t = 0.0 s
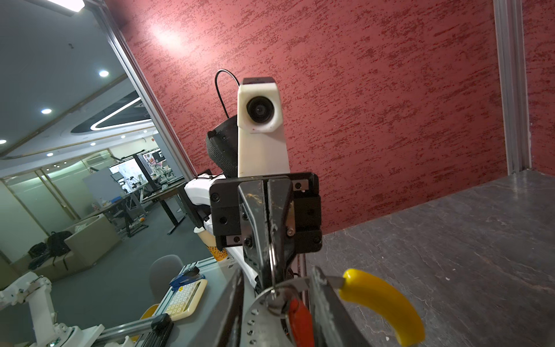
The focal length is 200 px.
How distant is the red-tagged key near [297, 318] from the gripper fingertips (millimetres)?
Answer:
Measured from the fingertips, the red-tagged key near [297, 318] is 22 mm away.
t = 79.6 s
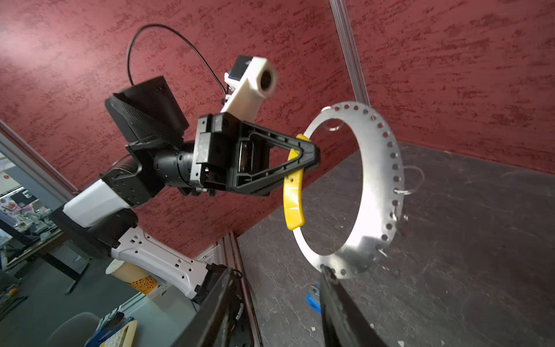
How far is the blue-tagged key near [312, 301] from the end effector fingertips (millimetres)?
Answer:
The blue-tagged key near [312, 301] sits 431 mm from the gripper's fingertips.
